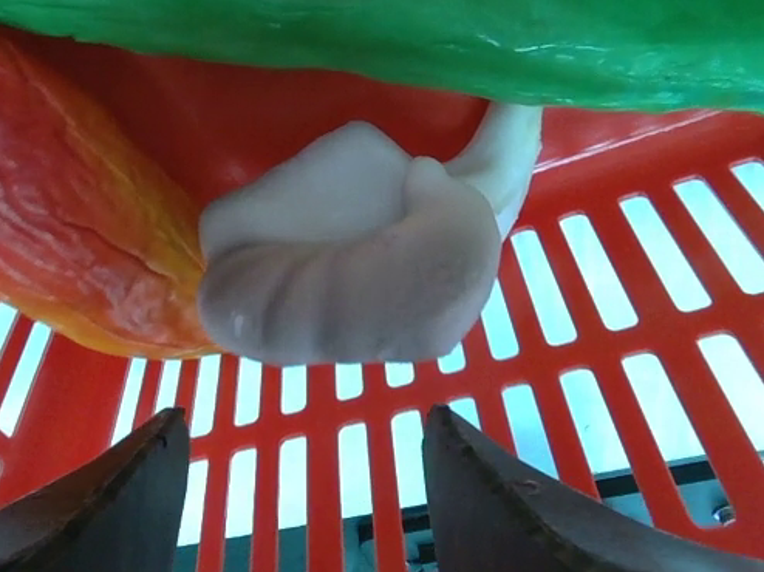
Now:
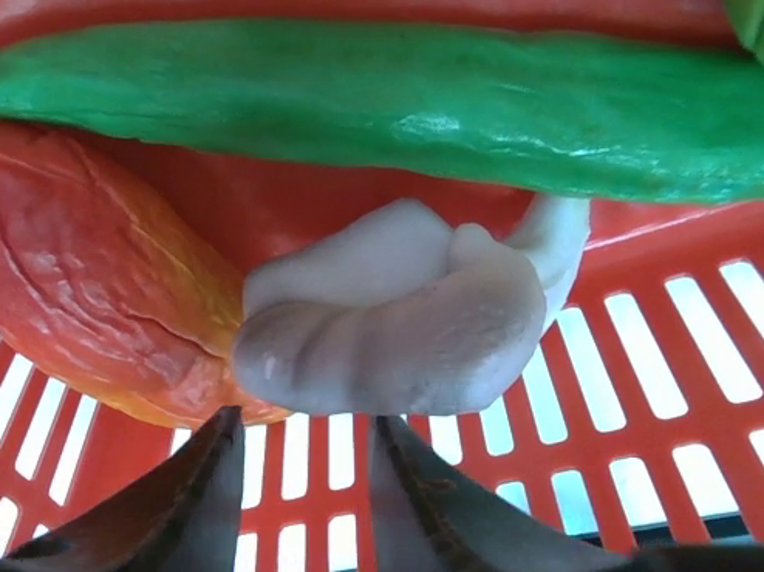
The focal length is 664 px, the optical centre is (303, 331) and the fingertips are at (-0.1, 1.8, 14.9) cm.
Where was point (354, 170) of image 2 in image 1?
[298, 73]
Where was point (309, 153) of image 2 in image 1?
[249, 51]
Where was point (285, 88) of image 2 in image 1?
out of view
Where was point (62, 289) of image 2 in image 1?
out of view
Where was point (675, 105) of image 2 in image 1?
out of view
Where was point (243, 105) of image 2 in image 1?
out of view
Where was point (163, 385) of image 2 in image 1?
[105, 303]
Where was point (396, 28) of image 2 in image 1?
out of view
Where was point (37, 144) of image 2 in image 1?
out of view
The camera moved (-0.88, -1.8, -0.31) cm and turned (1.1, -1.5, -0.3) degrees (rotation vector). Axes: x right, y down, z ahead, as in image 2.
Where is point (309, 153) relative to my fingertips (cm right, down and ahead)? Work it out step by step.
Match in image 1: (249, 51)
Lens distortion: small
Without the rotation = (249, 51) rotated by (-1.1, 1.5, 0.3) degrees = (268, 66)
Shift in y = 66 − 153 = -87 px
Pixels from centre = 66 − 331 = -265 px
Depth = (focal length × move down − pixels from centre × move ahead) ÷ shift = (664 × (-1.8) − (-265) × (-0.31)) ÷ (-87) = (-1195.2 − 82.15) ÷ (-87) = -1277.35 ÷ (-87) = 14.7 cm
Right of the camera = (x − centre x) × depth ÷ focal length = (309 − 303) × 14.7 ÷ 664 = 0.1 cm
Down from the camera = (y − centre y) × depth ÷ focal length = (153 − 331) × 14.7 ÷ 664 = -3.9 cm
Offset = (right, down, depth) − fingertips = (0.1, -3.9, 14.7) − (-0.1, 1.8, 14.9) = (0.2, -5.7, -0.2) cm
Is that point where the fingertips would close? no
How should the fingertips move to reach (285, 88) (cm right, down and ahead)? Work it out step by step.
Match in image 1: out of view, so can't triangulate
Estimated depth ≈ 13.7 cm
Right of the camera = (x − centre x) × depth ÷ focal length = (285 − 303) × 13.7 ÷ 664 = -0.4 cm
Down from the camera = (y − centre y) × depth ÷ focal length = (88 − 331) × 13.7 ÷ 664 = -5.0 cm
Offset = (right, down, depth) − fingertips = (-0.4, -5.0, 13.7) − (-0.1, 1.8, 14.9) = (-0.3, -6.8, -1.2) cm
Is that point where the fingertips would close? no
